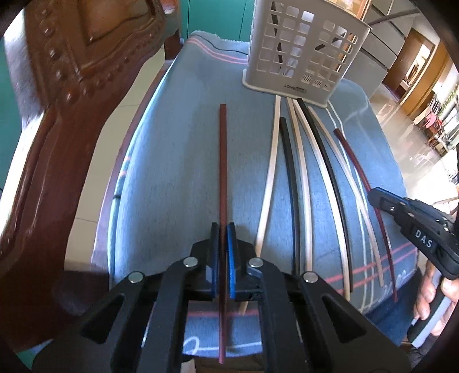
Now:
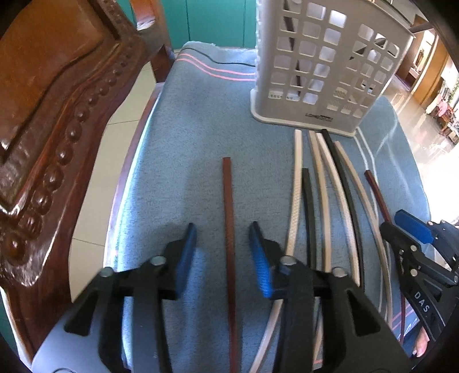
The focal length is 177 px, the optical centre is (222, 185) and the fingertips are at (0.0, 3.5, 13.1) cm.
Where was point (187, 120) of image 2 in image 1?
[194, 81]
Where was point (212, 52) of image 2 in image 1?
[214, 40]
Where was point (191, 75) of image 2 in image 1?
[197, 53]
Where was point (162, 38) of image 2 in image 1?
[177, 24]
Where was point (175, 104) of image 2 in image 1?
[183, 71]
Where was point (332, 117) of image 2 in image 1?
[305, 89]
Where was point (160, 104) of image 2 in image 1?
[172, 70]
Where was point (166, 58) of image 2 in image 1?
[177, 41]
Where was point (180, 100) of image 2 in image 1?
[188, 69]
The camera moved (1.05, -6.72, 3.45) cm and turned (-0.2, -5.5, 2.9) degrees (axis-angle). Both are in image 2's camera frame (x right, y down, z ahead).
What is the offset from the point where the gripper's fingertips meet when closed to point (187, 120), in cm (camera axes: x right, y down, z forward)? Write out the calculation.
Same point in image 1: (194, 81)
Lens distortion: too large to triangulate
Depth by eye ≈ 15.6 cm
Right of the camera ≈ -3.2 cm
Down from the camera ≈ -6.0 cm
Offset = (right, down, depth) - fingertips = (-3.2, -6.0, 15.6) - (0.0, 3.5, 13.1) = (-3.2, -9.5, 2.5) cm
Would closing now pinch that exact spot? no
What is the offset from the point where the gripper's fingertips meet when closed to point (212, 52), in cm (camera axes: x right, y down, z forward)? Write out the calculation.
Same point in image 1: (214, 40)
Lens distortion: too large to triangulate
Depth by eye ≈ 21.0 cm
Right of the camera ≈ -1.5 cm
Down from the camera ≈ -19.9 cm
Offset = (right, down, depth) - fingertips = (-1.5, -19.9, 21.0) - (0.0, 3.5, 13.1) = (-1.5, -23.4, 7.9) cm
Would closing now pinch that exact spot? no
